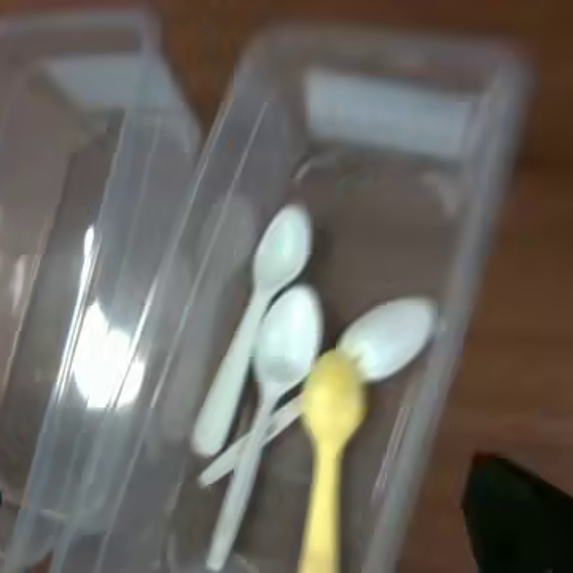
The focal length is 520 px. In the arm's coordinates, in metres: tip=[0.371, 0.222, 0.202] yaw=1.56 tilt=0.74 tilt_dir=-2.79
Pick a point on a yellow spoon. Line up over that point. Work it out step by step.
Yellow spoon: pixel (327, 446)
Where the gripper would land: (346, 437)
Error right in the picture ≈ -0.010 m
Error up in the picture ≈ -0.005 m
Picture right, in the arm's axes = (cos(yaw), sin(yaw)) = (cos(1.56), sin(1.56)) = (0.011, 1.000)
Picture up, in the arm's axes = (-sin(yaw), cos(yaw)) = (-1.000, 0.011)
Move = error right × picture right + error up × picture up = -0.010 × (0.011, 1.000) + (-0.005) × (-1.000, 0.011) = (0.005, -0.010) m
New position = tip + move = (0.371, 0.222) + (0.005, -0.010) = (0.376, 0.212) m
Length of the move = √(0.005² + (-0.010)²) = 0.011 m
Lined up already (within 0.02 m)? 0.011 < 0.02, so yes
